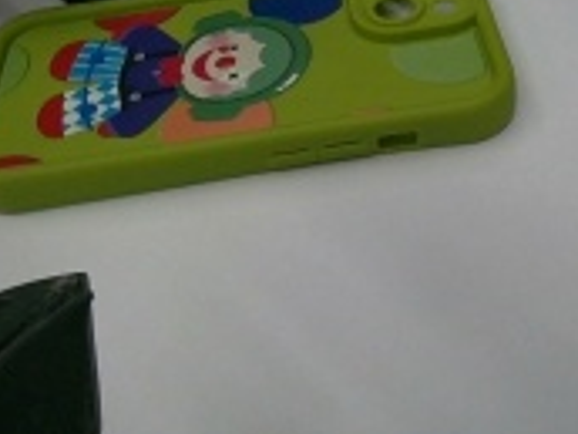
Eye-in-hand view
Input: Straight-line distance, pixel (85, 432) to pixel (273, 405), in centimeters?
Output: Roughly 7.4cm
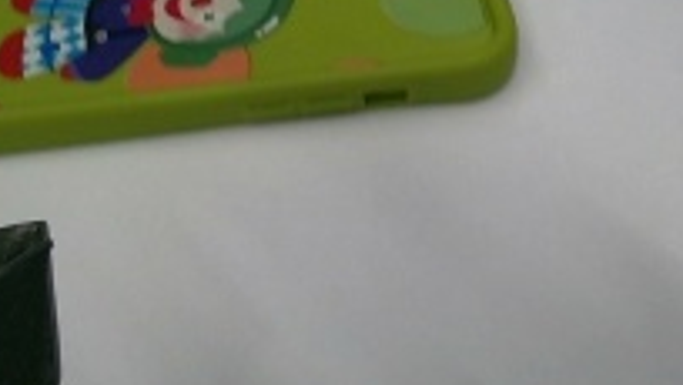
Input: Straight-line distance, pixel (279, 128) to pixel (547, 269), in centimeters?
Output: Roughly 7.2cm
